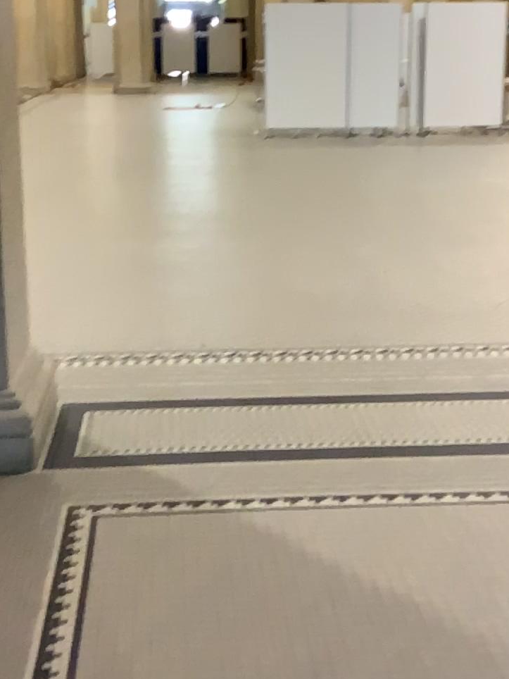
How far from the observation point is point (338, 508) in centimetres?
368

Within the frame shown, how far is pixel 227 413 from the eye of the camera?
14.8 ft

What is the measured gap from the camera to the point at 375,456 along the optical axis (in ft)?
13.5

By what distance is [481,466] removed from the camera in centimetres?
401

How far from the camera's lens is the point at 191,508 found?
12.1 feet

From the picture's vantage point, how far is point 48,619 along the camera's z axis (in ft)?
9.80

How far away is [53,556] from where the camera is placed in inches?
132

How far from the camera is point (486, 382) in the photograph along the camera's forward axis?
191 inches

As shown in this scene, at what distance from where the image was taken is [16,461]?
3.97 meters
